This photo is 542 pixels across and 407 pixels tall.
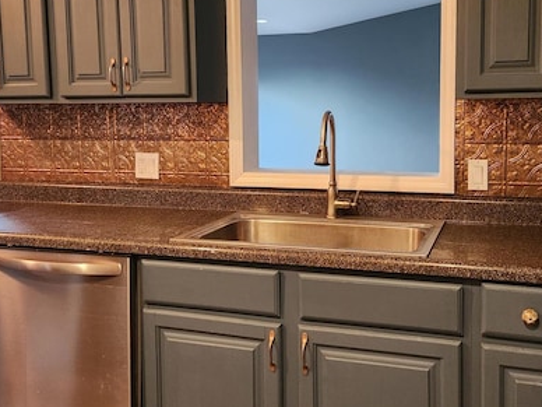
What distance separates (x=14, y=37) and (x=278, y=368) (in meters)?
1.67

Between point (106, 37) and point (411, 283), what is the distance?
57.6 inches

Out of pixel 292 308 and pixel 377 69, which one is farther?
pixel 377 69

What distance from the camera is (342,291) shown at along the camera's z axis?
5.54ft

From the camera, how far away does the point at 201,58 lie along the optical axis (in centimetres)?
219

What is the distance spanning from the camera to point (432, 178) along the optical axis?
86.5 inches

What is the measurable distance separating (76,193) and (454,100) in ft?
5.68

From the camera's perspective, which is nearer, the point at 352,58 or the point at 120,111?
the point at 120,111

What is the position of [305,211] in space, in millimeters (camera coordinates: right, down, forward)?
(140, 32, 2336)

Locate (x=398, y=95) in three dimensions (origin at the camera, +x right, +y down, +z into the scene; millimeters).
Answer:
(1526, -1282, 6726)

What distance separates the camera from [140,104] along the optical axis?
259 centimetres

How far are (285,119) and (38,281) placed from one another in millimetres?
5753

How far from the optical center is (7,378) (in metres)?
2.15

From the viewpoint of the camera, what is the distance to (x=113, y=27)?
86.4 inches

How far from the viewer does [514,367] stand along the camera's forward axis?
5.11ft

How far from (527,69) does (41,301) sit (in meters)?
1.78

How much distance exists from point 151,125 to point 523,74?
1586 mm

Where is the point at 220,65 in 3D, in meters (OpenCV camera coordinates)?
(-0.21, -0.57, 2.35)

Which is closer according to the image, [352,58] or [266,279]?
[266,279]

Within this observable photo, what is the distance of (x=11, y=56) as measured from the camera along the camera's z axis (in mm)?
2374

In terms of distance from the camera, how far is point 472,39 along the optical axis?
5.77ft

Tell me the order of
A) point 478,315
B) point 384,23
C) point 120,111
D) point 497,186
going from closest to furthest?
point 478,315 → point 497,186 → point 120,111 → point 384,23

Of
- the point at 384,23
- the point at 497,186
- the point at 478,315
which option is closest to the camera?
the point at 478,315
